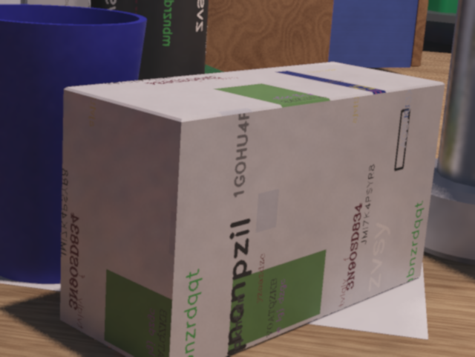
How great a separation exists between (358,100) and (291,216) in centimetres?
5.4

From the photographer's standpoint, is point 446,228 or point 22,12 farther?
point 446,228

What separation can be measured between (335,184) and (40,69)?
0.12m

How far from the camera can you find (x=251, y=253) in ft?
1.08

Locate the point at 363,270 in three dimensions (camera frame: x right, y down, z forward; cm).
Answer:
(5.3, 3.9, 38.5)

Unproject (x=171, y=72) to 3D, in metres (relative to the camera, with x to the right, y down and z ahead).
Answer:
(-0.045, -0.072, 0.621)

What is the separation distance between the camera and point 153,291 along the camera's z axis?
1.015 feet

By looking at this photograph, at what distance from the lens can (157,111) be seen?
297 millimetres

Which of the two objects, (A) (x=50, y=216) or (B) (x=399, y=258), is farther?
(B) (x=399, y=258)

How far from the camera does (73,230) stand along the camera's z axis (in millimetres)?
336

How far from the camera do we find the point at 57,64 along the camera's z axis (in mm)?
352

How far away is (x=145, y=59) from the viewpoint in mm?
613

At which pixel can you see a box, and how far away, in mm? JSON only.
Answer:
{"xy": [240, 202], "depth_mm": 317}

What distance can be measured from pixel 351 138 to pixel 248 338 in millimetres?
87

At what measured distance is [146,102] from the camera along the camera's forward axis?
12.21 inches

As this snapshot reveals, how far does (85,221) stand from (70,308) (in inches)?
1.47

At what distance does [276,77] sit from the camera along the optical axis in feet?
1.25

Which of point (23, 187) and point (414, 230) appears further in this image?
point (414, 230)
